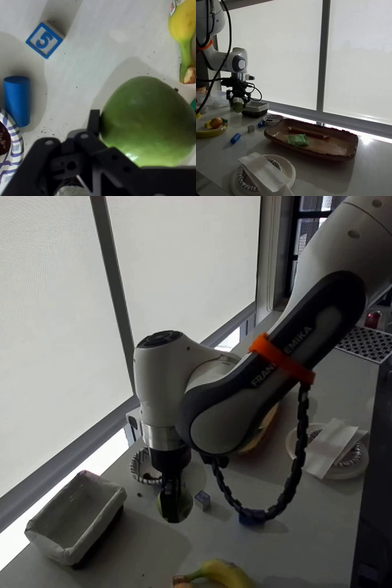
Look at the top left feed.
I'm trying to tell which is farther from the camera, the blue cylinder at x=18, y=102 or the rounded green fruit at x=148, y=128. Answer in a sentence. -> Of the blue cylinder at x=18, y=102 and the rounded green fruit at x=148, y=128, the one farther from the camera is the blue cylinder.
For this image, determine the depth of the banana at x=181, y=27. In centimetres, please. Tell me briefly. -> The banana at x=181, y=27 sits 23.9 centimetres from the camera.
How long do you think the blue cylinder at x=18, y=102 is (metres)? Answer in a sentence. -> The span of the blue cylinder at x=18, y=102 along its longest direction is 0.064 metres.
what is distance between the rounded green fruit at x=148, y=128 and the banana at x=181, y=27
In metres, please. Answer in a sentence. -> The actual distance between the rounded green fruit at x=148, y=128 and the banana at x=181, y=27 is close to 0.155 metres.
